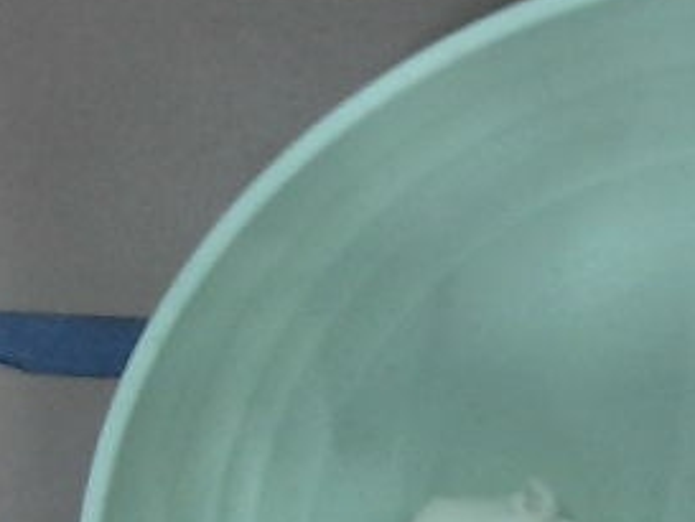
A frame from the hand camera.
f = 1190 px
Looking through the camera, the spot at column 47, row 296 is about 0.196 m away.
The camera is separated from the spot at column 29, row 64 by 0.185 m.
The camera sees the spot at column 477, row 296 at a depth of 0.175 m.
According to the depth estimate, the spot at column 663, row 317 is 0.170 m from the camera.
